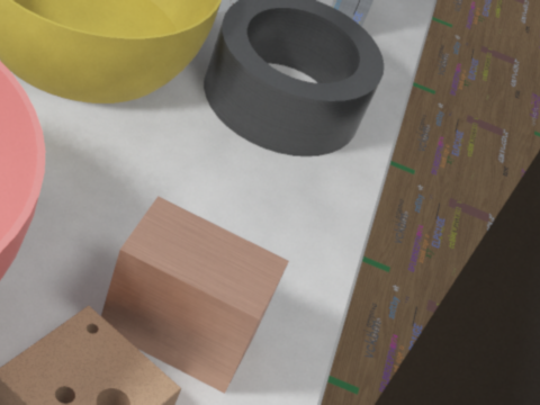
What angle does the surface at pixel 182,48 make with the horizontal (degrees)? 86
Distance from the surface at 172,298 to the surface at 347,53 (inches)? 10.6
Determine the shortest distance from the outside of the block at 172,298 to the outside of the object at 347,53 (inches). 5.6
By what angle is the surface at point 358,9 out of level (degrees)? 90
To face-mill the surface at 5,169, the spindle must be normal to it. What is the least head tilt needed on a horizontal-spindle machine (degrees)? 19
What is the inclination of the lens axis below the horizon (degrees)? 43
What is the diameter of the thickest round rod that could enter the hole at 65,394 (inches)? 0.4
